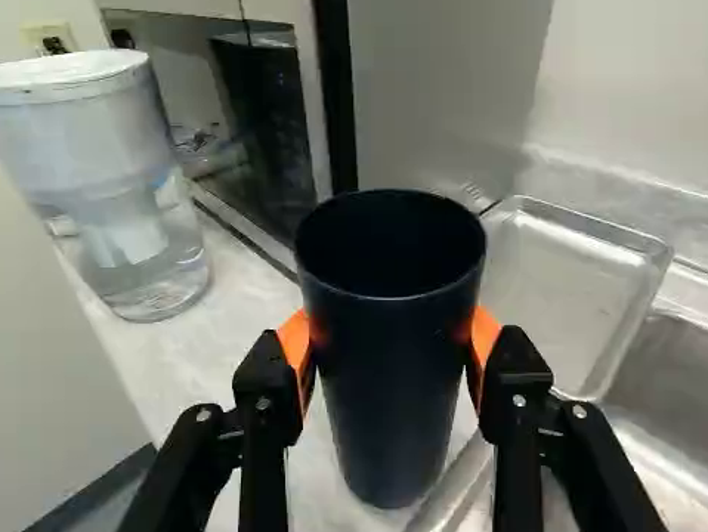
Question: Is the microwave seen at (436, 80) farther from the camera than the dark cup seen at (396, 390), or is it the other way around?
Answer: the microwave

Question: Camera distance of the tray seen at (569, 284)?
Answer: approx. 0.431 m

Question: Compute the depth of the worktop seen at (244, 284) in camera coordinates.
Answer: approx. 0.465 m

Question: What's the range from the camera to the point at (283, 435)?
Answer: approx. 0.129 m

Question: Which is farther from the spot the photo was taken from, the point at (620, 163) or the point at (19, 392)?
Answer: the point at (19, 392)

